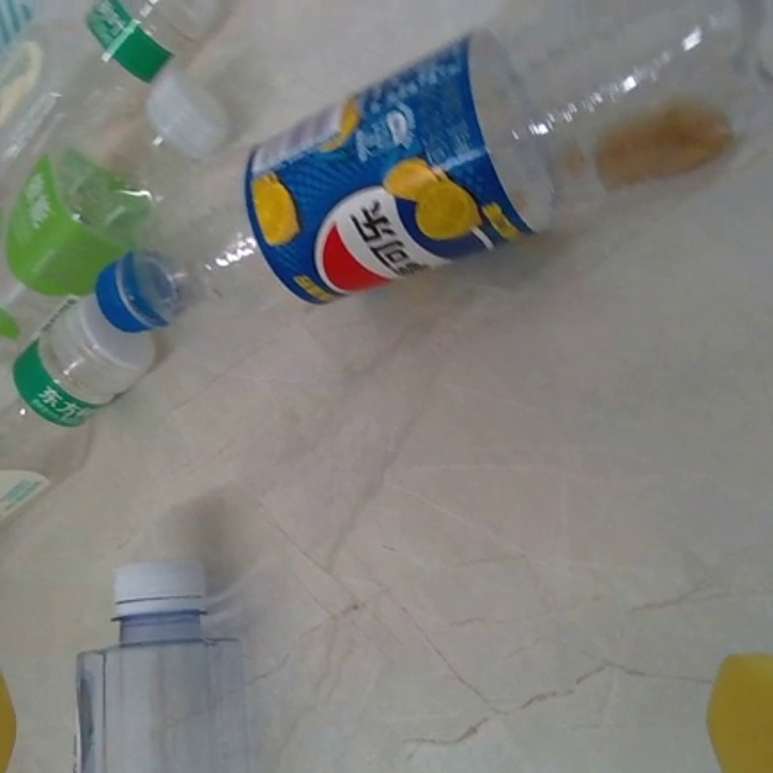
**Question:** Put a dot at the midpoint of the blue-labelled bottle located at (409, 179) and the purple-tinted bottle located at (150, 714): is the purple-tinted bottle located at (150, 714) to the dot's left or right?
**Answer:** Left.

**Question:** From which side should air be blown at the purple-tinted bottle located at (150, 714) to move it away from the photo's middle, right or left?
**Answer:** Right.

